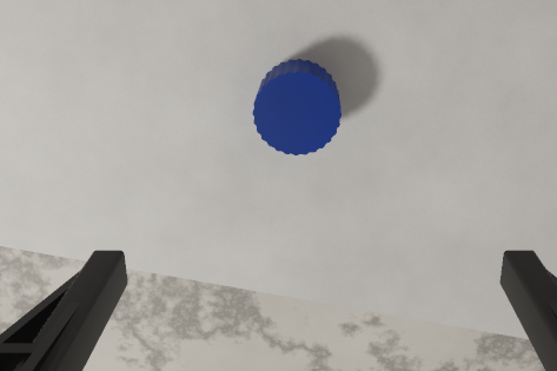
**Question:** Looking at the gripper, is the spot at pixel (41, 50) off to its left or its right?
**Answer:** Left.

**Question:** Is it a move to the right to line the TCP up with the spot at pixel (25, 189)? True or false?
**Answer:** False.

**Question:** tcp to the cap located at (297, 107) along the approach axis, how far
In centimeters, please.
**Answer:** Around 13.2 cm.

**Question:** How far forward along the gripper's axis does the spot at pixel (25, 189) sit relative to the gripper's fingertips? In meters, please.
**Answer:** Around 0.156 m.

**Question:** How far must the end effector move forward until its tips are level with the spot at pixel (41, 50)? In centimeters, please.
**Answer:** Around 15.6 cm.

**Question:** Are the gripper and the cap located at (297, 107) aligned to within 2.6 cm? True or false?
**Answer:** True.

